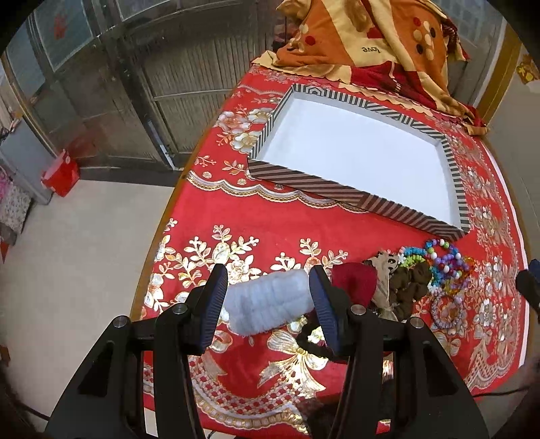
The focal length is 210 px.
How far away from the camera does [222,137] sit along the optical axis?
30.6cm

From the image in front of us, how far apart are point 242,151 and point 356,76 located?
377 millimetres

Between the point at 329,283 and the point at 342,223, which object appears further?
the point at 342,223

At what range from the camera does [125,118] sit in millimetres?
886

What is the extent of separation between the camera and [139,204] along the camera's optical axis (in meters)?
1.238

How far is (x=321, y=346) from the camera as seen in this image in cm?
17.6

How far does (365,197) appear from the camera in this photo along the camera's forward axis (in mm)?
221

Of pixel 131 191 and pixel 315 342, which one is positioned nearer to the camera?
pixel 315 342

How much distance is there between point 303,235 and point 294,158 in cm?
11.8

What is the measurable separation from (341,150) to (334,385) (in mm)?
312

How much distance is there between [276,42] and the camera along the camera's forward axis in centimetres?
58.5

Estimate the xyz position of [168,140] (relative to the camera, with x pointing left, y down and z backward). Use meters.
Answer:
(0.621, -0.502, -1.131)

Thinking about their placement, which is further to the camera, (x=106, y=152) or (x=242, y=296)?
(x=106, y=152)

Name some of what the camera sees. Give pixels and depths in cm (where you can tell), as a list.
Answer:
- red bag (61, 172)
- fluffy pale-blue scrunchie (268, 302): 17.0 cm
- brown scrunchie (410, 287): 18.0 cm
- red scrunchie (354, 282): 17.7 cm
- black hair tie (314, 341)
- white floor (96, 259): 107.3 cm

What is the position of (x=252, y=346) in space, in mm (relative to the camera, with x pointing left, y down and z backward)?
(15, 128, -183)

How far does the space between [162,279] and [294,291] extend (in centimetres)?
14.7

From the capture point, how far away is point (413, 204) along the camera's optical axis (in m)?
0.247

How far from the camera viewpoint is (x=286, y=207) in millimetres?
254
